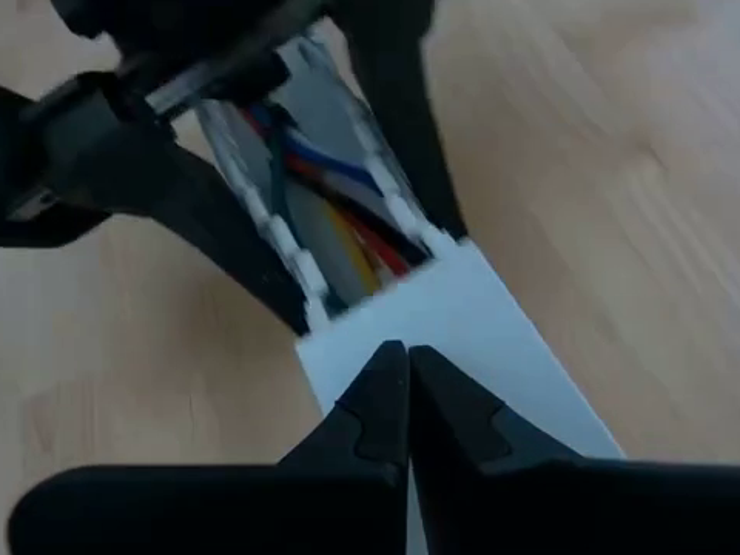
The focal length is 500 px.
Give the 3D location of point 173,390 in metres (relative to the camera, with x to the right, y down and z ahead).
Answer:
(-0.070, 0.040, 0.176)

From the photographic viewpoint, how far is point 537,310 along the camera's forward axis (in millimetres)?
151

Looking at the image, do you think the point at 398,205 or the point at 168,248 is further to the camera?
the point at 168,248

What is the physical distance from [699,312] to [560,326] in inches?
1.41

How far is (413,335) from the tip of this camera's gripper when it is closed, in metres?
0.009

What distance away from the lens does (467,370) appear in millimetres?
110

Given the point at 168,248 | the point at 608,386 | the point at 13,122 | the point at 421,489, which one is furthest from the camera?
the point at 168,248

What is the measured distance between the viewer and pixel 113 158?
0.121 m

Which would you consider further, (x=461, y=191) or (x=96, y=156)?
(x=461, y=191)

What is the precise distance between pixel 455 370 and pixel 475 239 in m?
0.082

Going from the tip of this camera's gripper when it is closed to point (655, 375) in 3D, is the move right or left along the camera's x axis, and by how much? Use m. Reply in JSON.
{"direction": "right", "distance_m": 0.070}

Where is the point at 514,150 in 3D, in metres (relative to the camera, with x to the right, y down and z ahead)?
(0.048, -0.043, 0.169)

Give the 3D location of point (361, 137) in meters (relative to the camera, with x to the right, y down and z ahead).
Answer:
(-0.002, -0.039, 0.140)

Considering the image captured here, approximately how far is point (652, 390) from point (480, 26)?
140 mm

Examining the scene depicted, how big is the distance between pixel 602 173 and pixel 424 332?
0.086 m

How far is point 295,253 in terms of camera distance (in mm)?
133

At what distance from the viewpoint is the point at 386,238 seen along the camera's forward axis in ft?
0.440

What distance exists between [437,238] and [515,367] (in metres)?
0.037

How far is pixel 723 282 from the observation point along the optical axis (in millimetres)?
140

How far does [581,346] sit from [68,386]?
184 mm

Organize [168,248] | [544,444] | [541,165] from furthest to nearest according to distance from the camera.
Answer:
[168,248] > [541,165] > [544,444]

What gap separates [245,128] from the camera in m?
0.146

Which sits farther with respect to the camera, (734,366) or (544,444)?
(734,366)

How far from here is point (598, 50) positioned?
0.565 feet

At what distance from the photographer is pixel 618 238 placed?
0.151 metres

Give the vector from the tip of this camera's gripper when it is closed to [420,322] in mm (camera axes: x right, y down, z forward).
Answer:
(5, -9, 7)

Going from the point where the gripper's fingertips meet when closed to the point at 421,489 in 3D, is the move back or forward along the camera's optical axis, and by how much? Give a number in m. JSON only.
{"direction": "back", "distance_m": 0.022}
